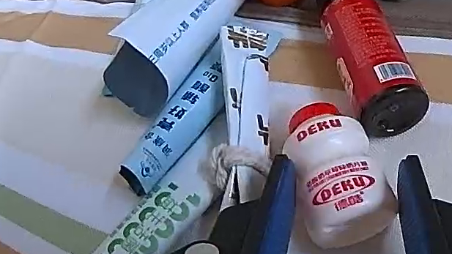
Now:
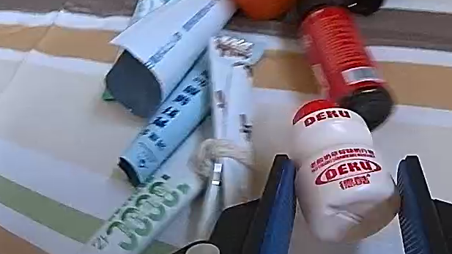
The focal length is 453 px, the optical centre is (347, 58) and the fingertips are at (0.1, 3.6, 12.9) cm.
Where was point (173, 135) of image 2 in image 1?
[181, 138]
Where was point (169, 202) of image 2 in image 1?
[177, 216]
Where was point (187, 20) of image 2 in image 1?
[194, 7]
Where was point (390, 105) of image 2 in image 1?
[425, 105]
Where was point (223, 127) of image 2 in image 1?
[238, 129]
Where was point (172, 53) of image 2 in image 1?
[179, 44]
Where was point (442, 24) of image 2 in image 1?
out of view
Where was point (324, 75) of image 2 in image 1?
[348, 70]
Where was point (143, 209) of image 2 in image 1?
[148, 224]
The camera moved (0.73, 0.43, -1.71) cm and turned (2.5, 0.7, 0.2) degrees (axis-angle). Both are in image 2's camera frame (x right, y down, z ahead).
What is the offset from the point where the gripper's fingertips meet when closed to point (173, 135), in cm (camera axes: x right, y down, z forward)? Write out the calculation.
In image 1: (181, 138)
Lens distortion: large, but it has little effect on this depth
Without the rotation = (181, 138) rotated by (-2.5, -0.7, -0.2) degrees = (174, 160)
Shift in y = 160 − 135 = 25 px
Pixels from centre = 160 − 58 = 102 px
Depth = (focal length × move down − pixels from centre × move ahead) / shift = (453 × 0.43 − 102 × (-1.71)) / 25 = (194.79 − (-174.42)) / 25 = 369.21 / 25 = 14.8 cm
Right of the camera ≈ -6.1 cm
Down from the camera ≈ 2.7 cm
Offset = (right, down, depth) − fingertips = (-6.1, 2.7, 14.8) − (0.1, 3.6, 12.9) = (-6.2, -0.9, 1.9) cm
Between the fingers? no
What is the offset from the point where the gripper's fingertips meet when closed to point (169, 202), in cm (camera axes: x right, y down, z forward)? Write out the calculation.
In image 1: (177, 216)
Lens distortion: large, but it has little effect on this depth
Without the rotation = (177, 216) rotated by (-2.5, -0.7, -0.2) degrees = (168, 240)
Shift in y = 240 − 202 = 38 px
Pixels from centre = 240 − 58 = 182 px
Depth = (focal length × move down − pixels from centre × move ahead) / shift = (453 × 0.43 − 182 × (-1.71)) / 38 = (194.79 − (-311.22)) / 38 = 506.01 / 38 = 13.3 cm
Right of the camera ≈ -5.8 cm
Down from the camera ≈ 4.6 cm
Offset = (right, down, depth) − fingertips = (-5.8, 4.6, 13.3) − (0.1, 3.6, 12.9) = (-5.9, 1.0, 0.4) cm
Between the fingers? no
